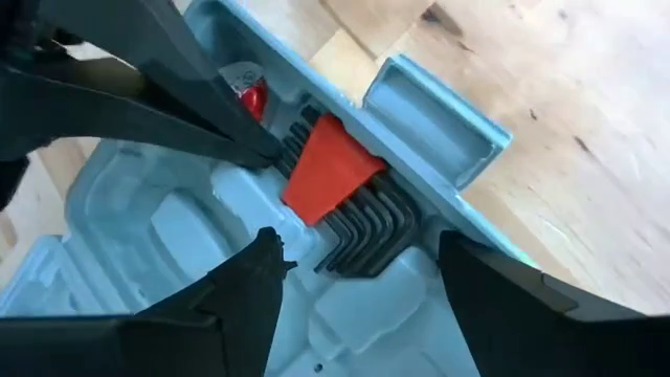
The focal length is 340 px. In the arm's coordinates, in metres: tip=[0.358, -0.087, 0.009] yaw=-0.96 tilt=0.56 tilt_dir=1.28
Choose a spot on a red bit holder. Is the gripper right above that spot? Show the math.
Red bit holder: pixel (336, 167)
Going straight down, the gripper lands at: (378, 243)
Gap right in the image ≈ -0.014 m
Gap up in the image ≈ 0.027 m
Image right, in the arm's axes = (cos(yaw), sin(yaw)) = (cos(-0.96), sin(-0.96)) = (0.574, -0.819)
Image up, in the arm's axes = (-sin(yaw), cos(yaw)) = (0.819, 0.574)
Move = gap right × image right + gap up × image up = -0.014 × (0.574, -0.819) + 0.027 × (0.819, 0.574) = (0.014, 0.027) m
Goal = tip + move = (0.358, -0.087) + (0.014, 0.027) = (0.372, -0.060) m
Distance to move = √(0.014² + 0.027²) = 0.030 m
Lined up (within 0.02 m)? 0.030 ≥ 0.02, so no
